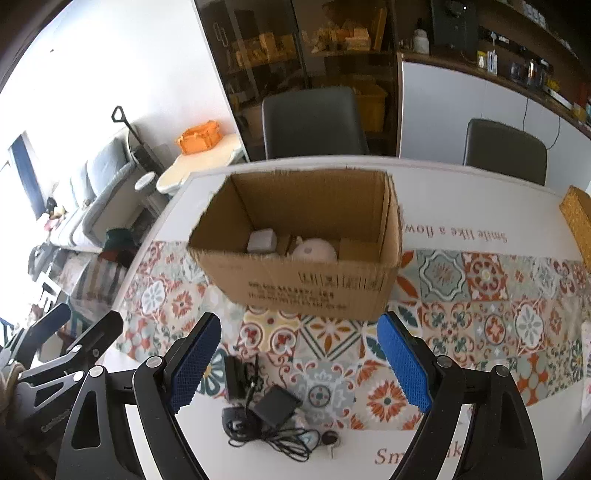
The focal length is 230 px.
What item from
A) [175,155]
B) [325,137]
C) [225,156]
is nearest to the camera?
[325,137]

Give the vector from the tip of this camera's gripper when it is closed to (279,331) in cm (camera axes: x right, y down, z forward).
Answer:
(-3.0, 7.8, 19.4)

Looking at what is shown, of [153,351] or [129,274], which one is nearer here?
[153,351]

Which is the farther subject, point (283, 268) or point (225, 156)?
point (225, 156)

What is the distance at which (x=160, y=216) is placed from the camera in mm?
569

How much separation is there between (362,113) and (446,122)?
1.388 ft

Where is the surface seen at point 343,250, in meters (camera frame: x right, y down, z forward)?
(0.073, -0.005, 0.370)

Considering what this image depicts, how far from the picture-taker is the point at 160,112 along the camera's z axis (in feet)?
4.273

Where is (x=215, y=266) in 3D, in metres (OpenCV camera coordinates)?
(-0.096, 0.014, 0.249)

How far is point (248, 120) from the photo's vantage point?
1089 mm

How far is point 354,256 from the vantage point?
362 millimetres

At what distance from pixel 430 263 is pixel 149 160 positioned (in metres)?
1.989

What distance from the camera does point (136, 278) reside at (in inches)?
17.46

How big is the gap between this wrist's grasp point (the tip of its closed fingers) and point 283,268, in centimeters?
9.3

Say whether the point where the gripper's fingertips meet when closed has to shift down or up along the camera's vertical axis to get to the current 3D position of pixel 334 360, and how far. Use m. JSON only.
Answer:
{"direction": "down", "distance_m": 0.109}

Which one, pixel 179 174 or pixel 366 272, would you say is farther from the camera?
pixel 179 174

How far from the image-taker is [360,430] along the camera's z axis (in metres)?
0.219

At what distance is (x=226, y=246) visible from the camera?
0.325m

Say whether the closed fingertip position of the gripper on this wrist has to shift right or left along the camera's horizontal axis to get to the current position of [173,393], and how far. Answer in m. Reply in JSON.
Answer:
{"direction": "left", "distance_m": 0.044}

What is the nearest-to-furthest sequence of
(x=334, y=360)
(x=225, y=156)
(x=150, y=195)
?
1. (x=334, y=360)
2. (x=225, y=156)
3. (x=150, y=195)

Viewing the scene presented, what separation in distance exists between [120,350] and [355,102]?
103.5 centimetres

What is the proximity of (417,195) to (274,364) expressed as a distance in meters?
0.429

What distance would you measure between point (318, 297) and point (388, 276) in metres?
0.090

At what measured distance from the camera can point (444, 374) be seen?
0.061 meters

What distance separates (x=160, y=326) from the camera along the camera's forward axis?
0.360 meters

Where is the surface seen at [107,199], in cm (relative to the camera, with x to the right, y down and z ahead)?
(-152.2, -43.1, 129.1)

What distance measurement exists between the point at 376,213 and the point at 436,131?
81.9 cm
